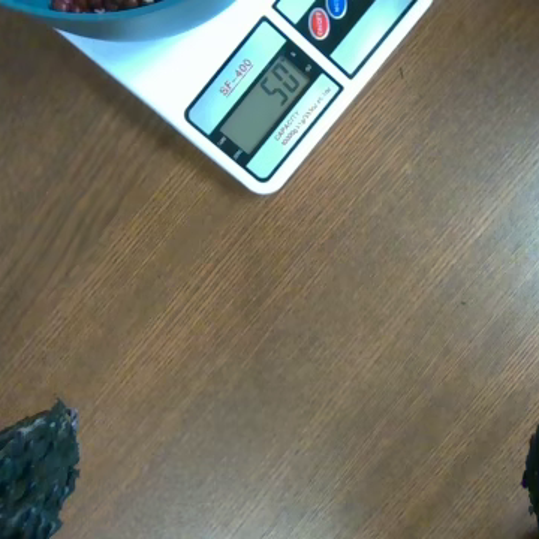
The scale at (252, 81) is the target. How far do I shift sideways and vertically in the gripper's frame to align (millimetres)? Left: 31 millimetres, then up: 49 millimetres.
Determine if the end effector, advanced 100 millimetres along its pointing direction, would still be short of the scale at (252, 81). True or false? True.
